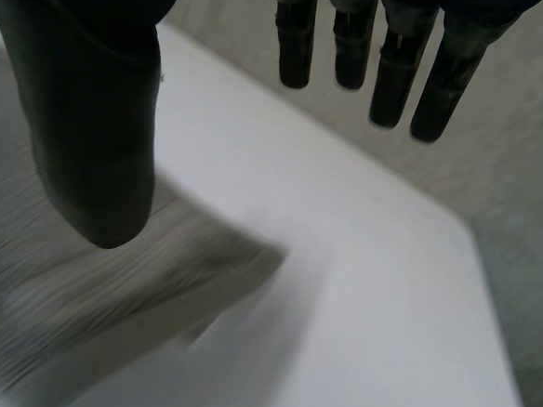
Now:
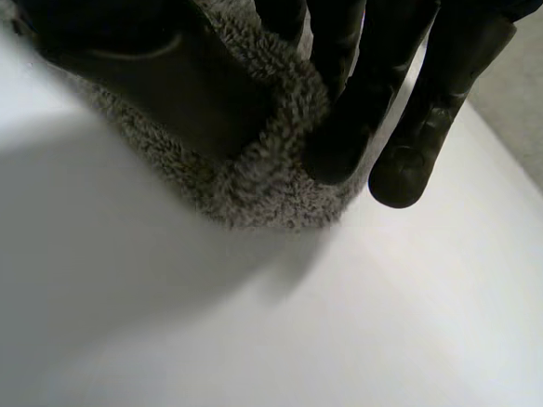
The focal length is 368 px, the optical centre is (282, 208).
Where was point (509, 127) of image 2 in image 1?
[339, 123]
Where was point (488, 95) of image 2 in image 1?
[313, 101]
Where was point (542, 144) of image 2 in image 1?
[369, 128]
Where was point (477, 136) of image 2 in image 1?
[305, 141]
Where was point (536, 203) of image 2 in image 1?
[373, 181]
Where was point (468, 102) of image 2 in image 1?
[299, 112]
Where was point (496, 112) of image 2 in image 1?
[324, 114]
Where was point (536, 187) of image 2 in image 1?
[379, 164]
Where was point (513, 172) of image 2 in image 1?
[349, 160]
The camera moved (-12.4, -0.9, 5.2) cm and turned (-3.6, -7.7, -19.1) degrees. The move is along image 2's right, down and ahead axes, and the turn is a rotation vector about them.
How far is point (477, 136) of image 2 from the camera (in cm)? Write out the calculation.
In image 1: (305, 141)
Lens distortion: small
Corrected for the turn = (305, 141) rotated by (3.6, 7.7, 19.1) degrees = (381, 136)
Parallax in x = 381 − 477 = -96 px
Pixels from centre = 381 − 282 = 99 px
Depth = (focal length × move right − pixels from centre × move ahead) ÷ parallax = (368 × (-12.4) − 99 × 5.2) ÷ (-96) = (-4563.2 − 514.8) ÷ (-96) = -5078 ÷ (-96) = 52.9 cm
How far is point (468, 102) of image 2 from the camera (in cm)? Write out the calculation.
In image 1: (299, 112)
Lens distortion: small
Corrected for the turn = (299, 112) rotated by (3.6, 7.7, 19.1) degrees = (385, 105)
Parallax in x = 385 − 468 = -83 px
Pixels from centre = 385 − 282 = 103 px
Depth = (focal length × move right − pixels from centre × move ahead) ÷ parallax = (368 × (-12.4) − 103 × 5.2) ÷ (-83) = (-4563.2 − 535.6) ÷ (-83) = -5098.8 ÷ (-83) = 61.4 cm
